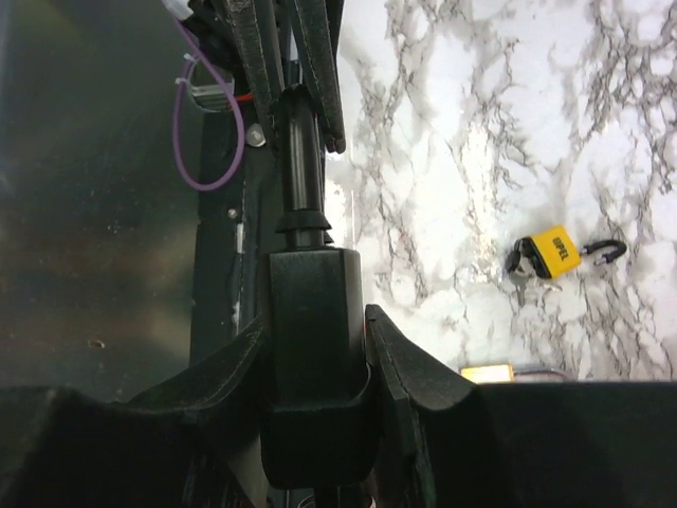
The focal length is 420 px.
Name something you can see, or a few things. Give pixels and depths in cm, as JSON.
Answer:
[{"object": "brass padlock", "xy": [487, 372], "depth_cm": 41.4}, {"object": "black key", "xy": [299, 158], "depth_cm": 9.3}]

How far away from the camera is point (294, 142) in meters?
0.096

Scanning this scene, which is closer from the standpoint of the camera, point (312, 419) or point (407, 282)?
point (312, 419)

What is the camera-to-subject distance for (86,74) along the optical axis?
1.940 ft

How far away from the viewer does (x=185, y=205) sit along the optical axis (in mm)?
526

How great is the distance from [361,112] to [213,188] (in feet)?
0.656

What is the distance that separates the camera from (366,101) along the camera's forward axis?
49.4 cm

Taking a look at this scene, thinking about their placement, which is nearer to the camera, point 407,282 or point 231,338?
point 407,282

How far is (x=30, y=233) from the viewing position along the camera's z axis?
57.5cm

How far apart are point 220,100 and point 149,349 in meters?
0.328

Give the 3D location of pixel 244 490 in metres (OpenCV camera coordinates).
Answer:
(-0.022, 0.052, 0.092)

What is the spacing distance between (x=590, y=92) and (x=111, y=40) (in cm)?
63.0

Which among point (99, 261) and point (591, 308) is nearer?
point (591, 308)

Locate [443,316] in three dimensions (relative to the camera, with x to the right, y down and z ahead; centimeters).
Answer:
(10.9, 6.5, 44.2)

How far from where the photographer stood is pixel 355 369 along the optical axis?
83 millimetres

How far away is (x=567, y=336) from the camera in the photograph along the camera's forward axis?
0.413 m

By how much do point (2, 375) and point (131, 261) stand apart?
0.240 m

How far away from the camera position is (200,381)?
0.265 ft
